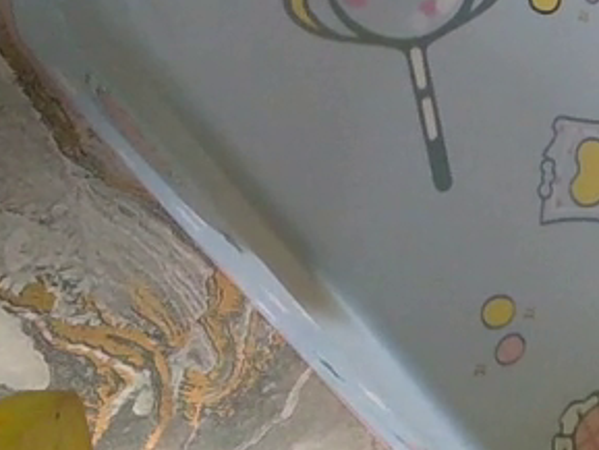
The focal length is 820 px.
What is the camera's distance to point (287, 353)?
0.155 meters

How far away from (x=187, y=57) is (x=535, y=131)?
0.114 ft

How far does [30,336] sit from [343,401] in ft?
0.195

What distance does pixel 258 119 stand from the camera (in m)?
0.066

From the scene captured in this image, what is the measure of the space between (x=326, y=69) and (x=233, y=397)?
0.096 m

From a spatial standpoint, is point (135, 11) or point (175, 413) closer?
point (135, 11)

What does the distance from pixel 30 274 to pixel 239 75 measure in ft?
0.264

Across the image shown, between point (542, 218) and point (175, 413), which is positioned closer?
point (542, 218)

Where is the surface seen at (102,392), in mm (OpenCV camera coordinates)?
(-32, 27, 141)

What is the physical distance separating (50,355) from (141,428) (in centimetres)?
2.1

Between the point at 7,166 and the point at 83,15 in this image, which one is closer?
the point at 83,15

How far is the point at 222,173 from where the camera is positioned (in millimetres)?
67

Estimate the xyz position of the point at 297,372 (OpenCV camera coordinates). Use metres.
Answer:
(0.000, 0.027, 0.157)

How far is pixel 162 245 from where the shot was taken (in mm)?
141

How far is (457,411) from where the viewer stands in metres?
0.079

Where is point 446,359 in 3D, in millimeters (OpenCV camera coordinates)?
(14, 12, 77)

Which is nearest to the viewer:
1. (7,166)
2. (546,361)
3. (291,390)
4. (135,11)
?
(135,11)

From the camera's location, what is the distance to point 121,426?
14.4 cm

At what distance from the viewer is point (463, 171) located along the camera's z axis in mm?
74

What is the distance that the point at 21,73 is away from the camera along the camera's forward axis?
127mm

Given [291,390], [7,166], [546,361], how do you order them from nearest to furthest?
1. [546,361]
2. [7,166]
3. [291,390]

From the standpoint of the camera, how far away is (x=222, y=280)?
0.483 feet
